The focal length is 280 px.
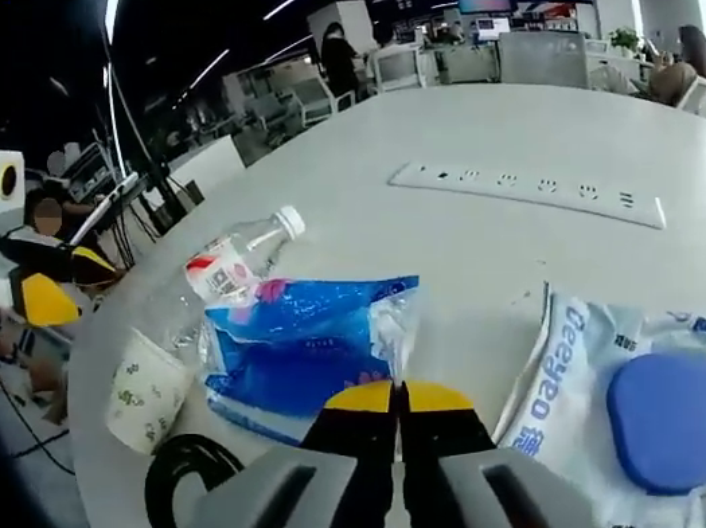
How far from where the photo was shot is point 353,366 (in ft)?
0.425

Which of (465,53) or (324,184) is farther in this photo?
(465,53)

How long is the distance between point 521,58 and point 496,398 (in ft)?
4.911

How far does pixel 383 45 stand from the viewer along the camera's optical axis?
2.007 meters

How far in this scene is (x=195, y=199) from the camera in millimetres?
1665

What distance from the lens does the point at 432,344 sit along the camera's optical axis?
15.7 centimetres

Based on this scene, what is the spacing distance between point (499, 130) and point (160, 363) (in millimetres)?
481

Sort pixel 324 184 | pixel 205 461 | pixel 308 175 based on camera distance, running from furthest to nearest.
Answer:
1. pixel 308 175
2. pixel 324 184
3. pixel 205 461

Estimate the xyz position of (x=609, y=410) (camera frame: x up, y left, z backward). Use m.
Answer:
(-0.073, -0.117, -0.078)

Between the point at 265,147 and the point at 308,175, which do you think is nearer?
the point at 308,175

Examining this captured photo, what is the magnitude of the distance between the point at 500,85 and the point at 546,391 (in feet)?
2.647

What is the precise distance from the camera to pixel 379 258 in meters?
0.229

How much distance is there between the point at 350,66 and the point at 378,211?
314.3 cm

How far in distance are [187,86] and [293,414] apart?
18.818 feet

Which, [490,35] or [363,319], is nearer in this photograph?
[363,319]

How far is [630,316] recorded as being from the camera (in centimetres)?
9.6

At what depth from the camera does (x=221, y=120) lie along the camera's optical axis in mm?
4347

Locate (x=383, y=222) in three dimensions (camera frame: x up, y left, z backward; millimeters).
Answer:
(39, -29, -264)

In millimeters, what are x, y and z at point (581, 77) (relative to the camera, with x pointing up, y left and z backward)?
(859, -1007, -751)

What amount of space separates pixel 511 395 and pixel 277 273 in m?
0.220

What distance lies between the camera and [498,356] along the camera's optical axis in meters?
0.135

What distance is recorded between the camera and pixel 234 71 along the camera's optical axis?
4.046 metres

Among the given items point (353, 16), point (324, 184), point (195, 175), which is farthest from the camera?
point (353, 16)
